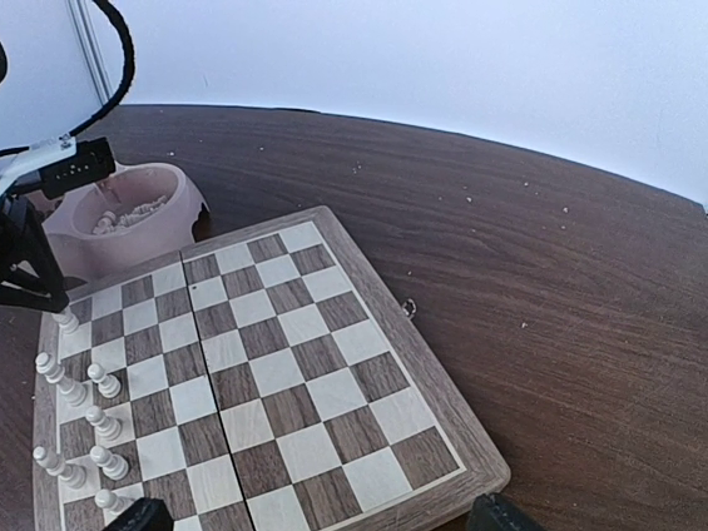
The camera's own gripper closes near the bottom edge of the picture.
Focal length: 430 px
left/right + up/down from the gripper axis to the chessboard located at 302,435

0.9 cm left, 8.5 cm down

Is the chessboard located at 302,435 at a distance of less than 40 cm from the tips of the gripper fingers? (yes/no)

yes

